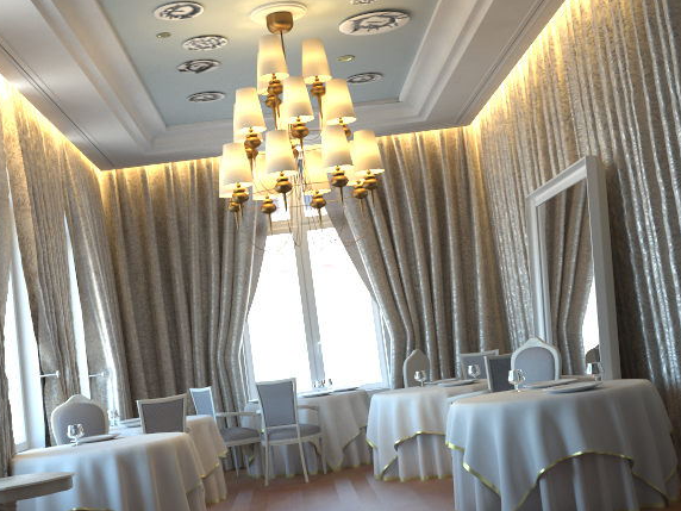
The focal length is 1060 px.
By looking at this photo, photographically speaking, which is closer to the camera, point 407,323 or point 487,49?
point 487,49

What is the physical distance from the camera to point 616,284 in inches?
357

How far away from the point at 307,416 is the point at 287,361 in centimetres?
858

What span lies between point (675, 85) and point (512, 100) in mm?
4686

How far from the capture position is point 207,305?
545 inches

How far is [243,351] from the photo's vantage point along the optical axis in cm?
1394

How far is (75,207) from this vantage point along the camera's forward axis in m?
12.1

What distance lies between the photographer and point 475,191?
46.0 feet

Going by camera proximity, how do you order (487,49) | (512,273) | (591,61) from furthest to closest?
(512,273), (487,49), (591,61)

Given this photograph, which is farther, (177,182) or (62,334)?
(177,182)

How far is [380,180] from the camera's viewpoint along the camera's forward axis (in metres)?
14.2

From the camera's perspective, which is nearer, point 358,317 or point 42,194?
point 42,194

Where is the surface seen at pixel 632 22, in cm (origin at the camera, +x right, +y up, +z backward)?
(224, 179, -817)

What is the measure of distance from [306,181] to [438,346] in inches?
191

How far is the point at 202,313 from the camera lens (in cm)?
1382

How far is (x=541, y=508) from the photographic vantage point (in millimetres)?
7407

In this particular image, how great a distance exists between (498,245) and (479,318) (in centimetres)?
97

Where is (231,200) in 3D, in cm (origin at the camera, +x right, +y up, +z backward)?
(-95, 48, -912)

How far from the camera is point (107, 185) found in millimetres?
13879

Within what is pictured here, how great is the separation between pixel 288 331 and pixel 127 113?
995 centimetres

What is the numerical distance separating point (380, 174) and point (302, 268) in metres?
1.64

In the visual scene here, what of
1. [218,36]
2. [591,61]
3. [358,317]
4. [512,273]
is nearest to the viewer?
[591,61]

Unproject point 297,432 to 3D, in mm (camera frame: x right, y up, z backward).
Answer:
(-468, -1893, -11350)
